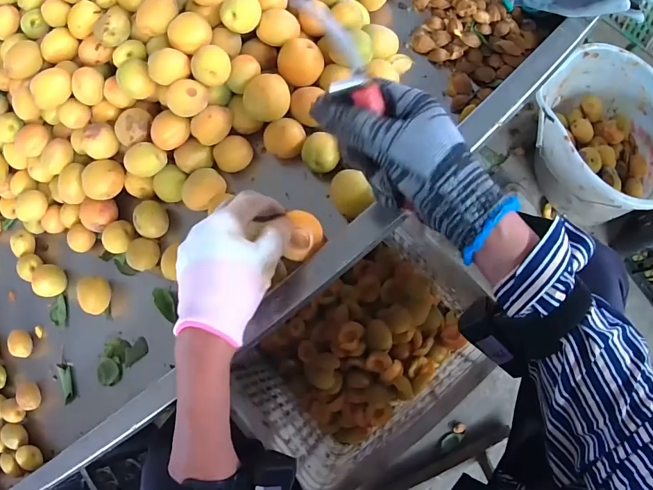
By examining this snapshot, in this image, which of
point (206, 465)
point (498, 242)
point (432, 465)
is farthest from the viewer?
point (432, 465)

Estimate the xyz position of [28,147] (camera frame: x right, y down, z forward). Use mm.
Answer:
(-366, -128, 428)

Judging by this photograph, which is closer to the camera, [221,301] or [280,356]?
[221,301]

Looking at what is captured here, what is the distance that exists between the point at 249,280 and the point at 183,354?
0.072m

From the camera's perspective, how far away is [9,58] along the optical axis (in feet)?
1.231

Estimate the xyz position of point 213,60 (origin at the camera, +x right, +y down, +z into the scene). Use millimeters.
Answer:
(-106, -186, 388)

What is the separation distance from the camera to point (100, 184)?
1.443 ft

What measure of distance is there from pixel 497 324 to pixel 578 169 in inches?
15.51

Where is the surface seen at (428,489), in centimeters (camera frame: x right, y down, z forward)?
(22.4, 46.6, 71.9)

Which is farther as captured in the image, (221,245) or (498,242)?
(221,245)

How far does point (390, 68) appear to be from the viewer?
434 millimetres

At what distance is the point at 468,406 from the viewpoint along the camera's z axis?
2.447ft

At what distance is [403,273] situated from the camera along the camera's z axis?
710 millimetres

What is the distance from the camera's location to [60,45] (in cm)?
40.7

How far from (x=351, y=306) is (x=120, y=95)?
19.04 inches

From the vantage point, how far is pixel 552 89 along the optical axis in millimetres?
596

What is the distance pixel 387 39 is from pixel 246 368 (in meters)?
0.517

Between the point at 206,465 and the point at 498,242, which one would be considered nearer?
the point at 498,242

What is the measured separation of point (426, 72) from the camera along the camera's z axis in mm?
444

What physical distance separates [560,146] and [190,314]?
1.895 ft

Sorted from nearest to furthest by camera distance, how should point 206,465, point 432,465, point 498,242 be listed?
point 498,242 < point 206,465 < point 432,465

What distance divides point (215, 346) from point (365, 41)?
1.070 feet

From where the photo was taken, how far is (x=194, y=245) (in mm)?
309
